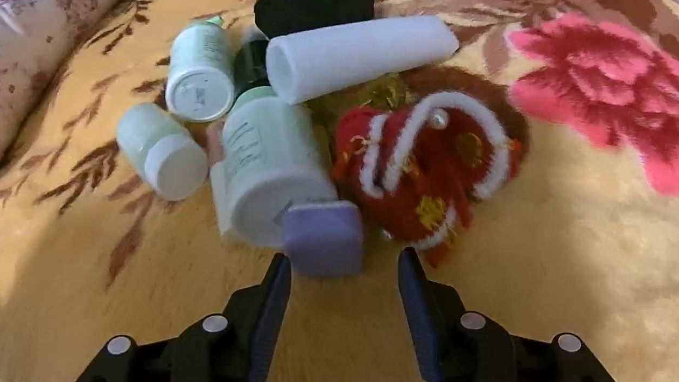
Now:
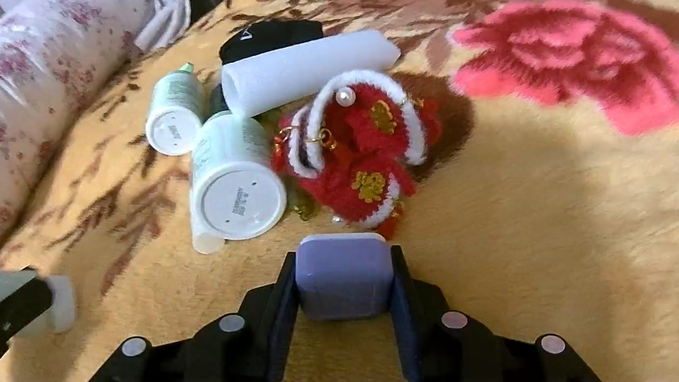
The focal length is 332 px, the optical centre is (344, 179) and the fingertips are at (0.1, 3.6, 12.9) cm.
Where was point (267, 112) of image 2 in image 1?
[316, 99]
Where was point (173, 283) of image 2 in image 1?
[193, 276]
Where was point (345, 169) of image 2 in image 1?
[414, 193]
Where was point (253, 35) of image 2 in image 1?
out of view
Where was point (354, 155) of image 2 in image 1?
[425, 178]
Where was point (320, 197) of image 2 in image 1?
[377, 213]
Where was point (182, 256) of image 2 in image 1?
[202, 244]
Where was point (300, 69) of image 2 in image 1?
[359, 55]
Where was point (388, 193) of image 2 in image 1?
[445, 220]
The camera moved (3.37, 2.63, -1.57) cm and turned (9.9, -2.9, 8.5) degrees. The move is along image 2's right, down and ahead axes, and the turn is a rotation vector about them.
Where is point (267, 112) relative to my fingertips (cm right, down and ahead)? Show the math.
Same point in image 1: (316, 99)
Lens distortion: small
Without the rotation = (316, 99) rotated by (-9.9, 2.9, -8.5) degrees = (326, 161)
Parallax in x = 326 − 267 = 59 px
Pixels from centre = 326 − 344 = -18 px
Depth = (focal length × move right − pixels from centre × move ahead) / parallax = (332 × 3.37 − (-18) × (-1.57)) / 59 = (1118.84 − 28.26) / 59 = 1090.58 / 59 = 18.5 cm
Right of the camera ≈ -4.4 cm
Down from the camera ≈ -3.9 cm
From the fingertips = (right, down, depth) − fingertips = (-4.4, -3.9, 18.5) − (0.1, 3.6, 12.9) = (-4.5, -7.5, 5.6) cm
Would the fingertips close on that exact spot? no
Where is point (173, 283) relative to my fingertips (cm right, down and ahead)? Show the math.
Same point in image 1: (193, 276)
Lens distortion: noticeable, but triangulation still works here
Without the rotation = (193, 276) rotated by (-9.9, 2.9, -8.5) degrees = (224, 361)
Parallax in y = 361 − 283 = 78 px
Pixels from centre = 361 − 179 = 182 px
Depth = (focal length × move down − pixels from centre × move ahead) / parallax = (332 × 2.63 − 182 × (-1.57)) / 78 = (873.16 − (-285.74)) / 78 = 1158.9 / 78 = 14.9 cm
Right of the camera ≈ -8.8 cm
Down from the camera ≈ 5.4 cm
From the fingertips = (right, down, depth) − fingertips = (-8.8, 5.4, 14.9) − (0.1, 3.6, 12.9) = (-8.9, 1.8, 2.0) cm
Would the fingertips close on that exact spot? no
